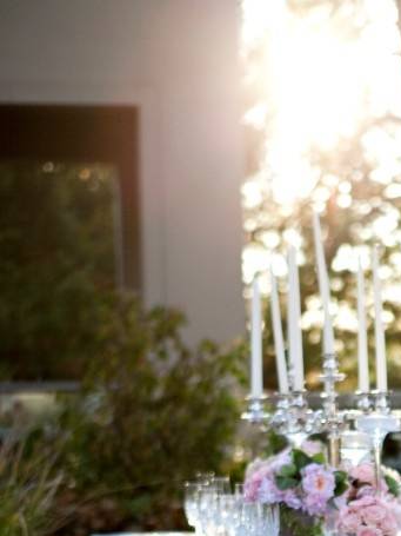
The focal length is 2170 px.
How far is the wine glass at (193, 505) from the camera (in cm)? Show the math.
Endpoints: (192, 480), (189, 525)
True span ≈ 12.3 cm
Span in the image = √((192 - 189)² + (525 - 480)²) = 45 px
Distance from the camera = focal length · true span / span in the image = 2170 · 12.3 / 45 = 593.1 cm
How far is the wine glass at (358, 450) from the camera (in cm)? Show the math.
Endpoints: (356, 430), (356, 465)
True span ≈ 9.9 cm
Span in the image = 465 - 430 = 35 px
Distance from the camera = focal length · true span / span in the image = 2170 · 9.9 / 35 = 613.8 cm
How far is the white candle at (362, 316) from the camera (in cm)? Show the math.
Endpoints: (361, 257), (361, 393)
True span ≈ 38.4 cm
Span in the image = 393 - 257 = 136 px
Distance from the camera = focal length · true span / span in the image = 2170 · 38.4 / 136 = 612.7 cm
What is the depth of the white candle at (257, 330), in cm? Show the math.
Endpoints: (256, 277), (256, 399)
True span ≈ 34.3 cm
Span in the image = 399 - 277 = 122 px
Distance from the camera = focal length · true span / span in the image = 2170 · 34.3 / 122 = 610.1 cm
